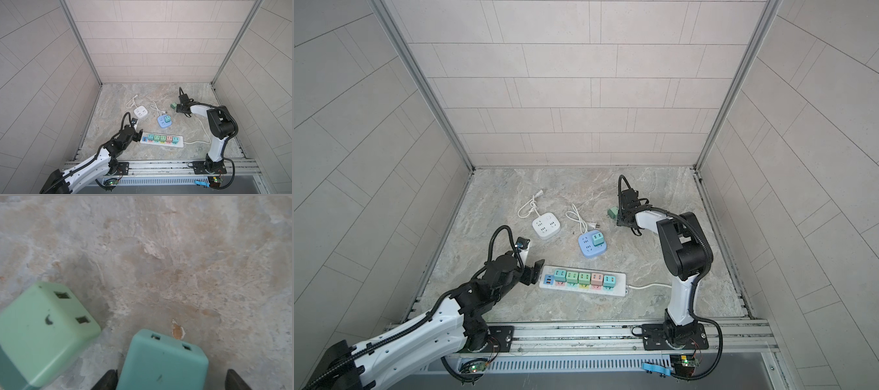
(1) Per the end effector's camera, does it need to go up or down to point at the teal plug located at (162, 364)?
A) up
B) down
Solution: A
